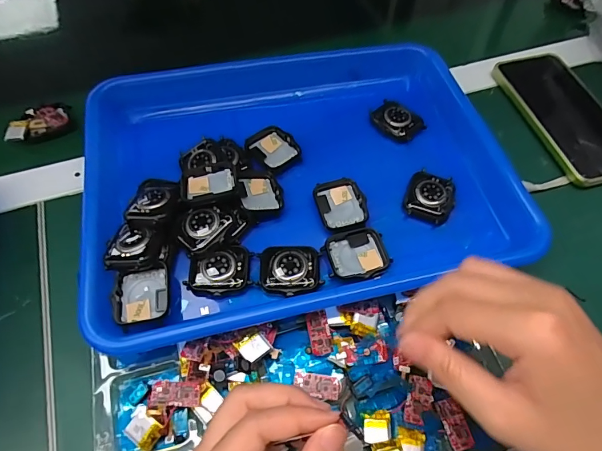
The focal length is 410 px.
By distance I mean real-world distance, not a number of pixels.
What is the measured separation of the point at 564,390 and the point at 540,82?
473mm

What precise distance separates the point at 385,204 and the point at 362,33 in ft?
6.404

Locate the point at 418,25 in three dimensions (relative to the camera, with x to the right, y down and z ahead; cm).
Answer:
(55.7, -94.8, 192.4)

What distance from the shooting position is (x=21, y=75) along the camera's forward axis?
1.571m

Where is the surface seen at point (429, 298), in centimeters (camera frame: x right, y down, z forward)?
(7.1, 4.0, 22.3)

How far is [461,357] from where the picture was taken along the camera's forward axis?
0.671 feet

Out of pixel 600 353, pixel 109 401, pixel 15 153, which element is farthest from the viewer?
pixel 15 153

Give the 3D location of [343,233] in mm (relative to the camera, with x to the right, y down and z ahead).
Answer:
(33, 6, 311)

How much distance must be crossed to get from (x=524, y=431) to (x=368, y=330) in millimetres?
112

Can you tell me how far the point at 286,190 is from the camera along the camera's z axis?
1.074 ft

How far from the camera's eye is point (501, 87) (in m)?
0.423

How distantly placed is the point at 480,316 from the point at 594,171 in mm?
381

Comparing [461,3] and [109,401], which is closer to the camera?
[109,401]

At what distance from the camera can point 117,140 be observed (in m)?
0.334

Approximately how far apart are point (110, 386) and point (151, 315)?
0.050m

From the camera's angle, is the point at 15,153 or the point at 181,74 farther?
the point at 15,153

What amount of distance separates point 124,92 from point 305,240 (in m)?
0.207

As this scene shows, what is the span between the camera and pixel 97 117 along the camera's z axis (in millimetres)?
335

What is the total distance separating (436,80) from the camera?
0.388 meters

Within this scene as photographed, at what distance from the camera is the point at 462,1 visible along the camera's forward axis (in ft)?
5.828

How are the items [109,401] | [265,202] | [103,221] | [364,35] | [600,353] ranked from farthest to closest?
[364,35]
[265,202]
[103,221]
[109,401]
[600,353]

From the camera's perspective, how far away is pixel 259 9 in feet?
5.292

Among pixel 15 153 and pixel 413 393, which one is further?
pixel 15 153
